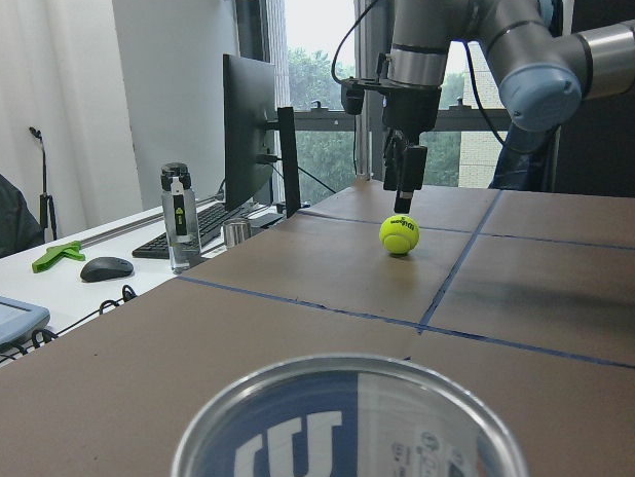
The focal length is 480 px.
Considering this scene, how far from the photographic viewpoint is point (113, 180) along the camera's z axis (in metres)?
2.324

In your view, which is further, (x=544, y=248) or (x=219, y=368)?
(x=544, y=248)

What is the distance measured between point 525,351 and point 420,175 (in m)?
0.260

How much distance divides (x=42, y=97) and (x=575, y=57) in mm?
2384

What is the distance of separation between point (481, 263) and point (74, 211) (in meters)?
2.255

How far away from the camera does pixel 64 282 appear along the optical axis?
1.016m

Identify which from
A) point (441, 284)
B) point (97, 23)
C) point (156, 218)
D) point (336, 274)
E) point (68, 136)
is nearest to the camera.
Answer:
point (441, 284)

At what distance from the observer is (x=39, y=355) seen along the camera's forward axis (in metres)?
0.551

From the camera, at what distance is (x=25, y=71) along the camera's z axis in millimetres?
2245

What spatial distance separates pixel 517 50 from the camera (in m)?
0.544

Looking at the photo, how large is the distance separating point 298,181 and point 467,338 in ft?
2.575

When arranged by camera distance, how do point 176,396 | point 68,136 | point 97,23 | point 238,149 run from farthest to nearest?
point 68,136, point 97,23, point 238,149, point 176,396

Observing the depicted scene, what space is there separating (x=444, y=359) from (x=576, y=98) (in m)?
0.318

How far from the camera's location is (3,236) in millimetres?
1236

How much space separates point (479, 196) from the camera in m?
1.207

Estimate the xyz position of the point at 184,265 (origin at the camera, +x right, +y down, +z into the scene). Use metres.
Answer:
(-0.287, 0.059, 1.029)

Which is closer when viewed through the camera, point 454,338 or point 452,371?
point 452,371

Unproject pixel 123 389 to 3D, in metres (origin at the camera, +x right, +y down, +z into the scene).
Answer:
(-0.198, 0.154, 0.484)

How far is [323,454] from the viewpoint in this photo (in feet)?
1.276

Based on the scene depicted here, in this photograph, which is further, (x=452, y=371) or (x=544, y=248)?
(x=544, y=248)

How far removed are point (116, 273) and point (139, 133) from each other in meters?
1.401

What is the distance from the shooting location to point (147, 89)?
2269mm

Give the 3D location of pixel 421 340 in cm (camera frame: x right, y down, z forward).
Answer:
(12.1, 11.9, 55.4)
